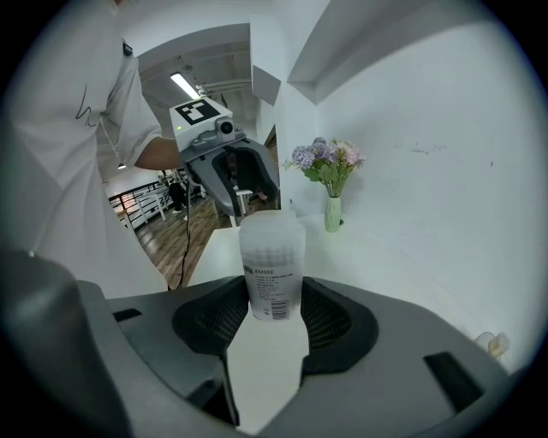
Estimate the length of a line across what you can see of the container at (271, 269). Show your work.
Actual size: about 4.1 cm
Opposite edges: (243, 265), (302, 265)
Size in pixels = 302 - 243 = 59 px
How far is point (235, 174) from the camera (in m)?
0.205
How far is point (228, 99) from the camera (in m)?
3.249
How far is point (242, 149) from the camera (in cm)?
16.9
